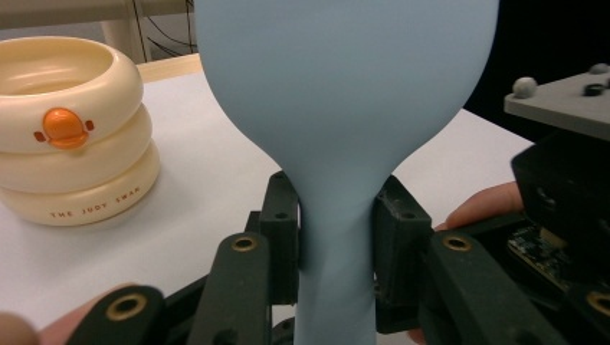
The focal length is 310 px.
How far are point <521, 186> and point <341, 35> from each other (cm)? 9.4 centimeters
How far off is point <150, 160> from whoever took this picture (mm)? 240 millimeters
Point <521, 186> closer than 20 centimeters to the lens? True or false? True
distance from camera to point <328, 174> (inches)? 3.3 inches
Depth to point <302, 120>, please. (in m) 0.079 meters
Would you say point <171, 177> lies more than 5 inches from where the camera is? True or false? True
